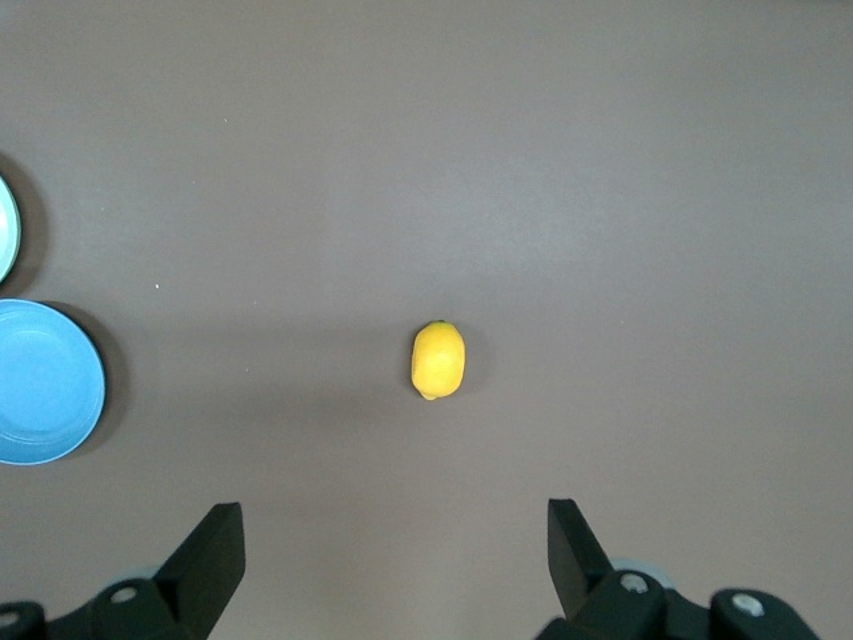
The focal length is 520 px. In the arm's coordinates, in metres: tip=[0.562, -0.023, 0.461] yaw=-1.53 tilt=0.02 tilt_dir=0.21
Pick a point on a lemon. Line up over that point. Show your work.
Lemon: at (440, 346)
Spot straight below the gripper: (418, 341)
Offset right in the image ≈ 0.024 m
Offset up in the image ≈ -0.003 m
Image right, in the arm's axes = (cos(yaw), sin(yaw)) = (cos(-1.53), sin(-1.53)) = (0.041, -0.999)
Image up, in the arm's axes = (-sin(yaw), cos(yaw)) = (0.999, 0.041)
Move = offset right × image right + offset up × image up = 0.024 × (0.041, -0.999) + (-0.003) × (0.999, 0.041) = (-0.002, -0.024) m
Goal = tip + move = (0.562, -0.023) + (-0.002, -0.024) = (0.560, -0.047) m
Length of the move = √((-0.002)² + (-0.024)²) = 0.024 m
Lined up already (within 0.02 m)? 0.024 ≥ 0.02, so no
